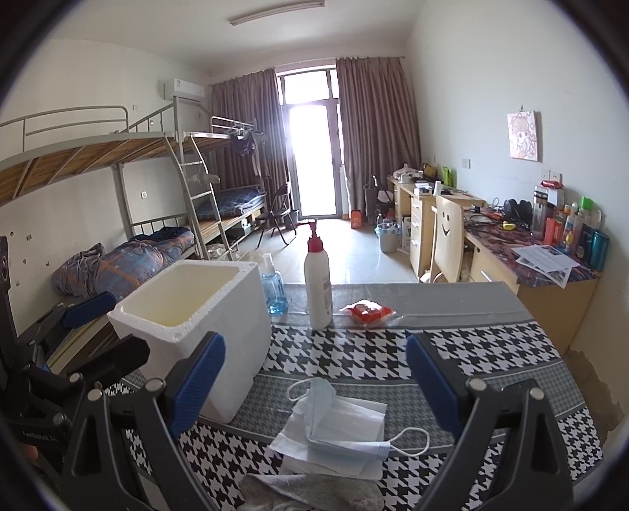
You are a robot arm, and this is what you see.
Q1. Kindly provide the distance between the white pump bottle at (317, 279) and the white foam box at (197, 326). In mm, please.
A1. 224

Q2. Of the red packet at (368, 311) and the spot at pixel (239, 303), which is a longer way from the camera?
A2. red packet at (368, 311)

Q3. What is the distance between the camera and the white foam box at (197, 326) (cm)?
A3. 21.8

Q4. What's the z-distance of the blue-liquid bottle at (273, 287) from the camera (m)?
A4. 0.479

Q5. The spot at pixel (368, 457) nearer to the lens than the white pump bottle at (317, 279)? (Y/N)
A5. Y

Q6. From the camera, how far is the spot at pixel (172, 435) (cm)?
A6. 5.0

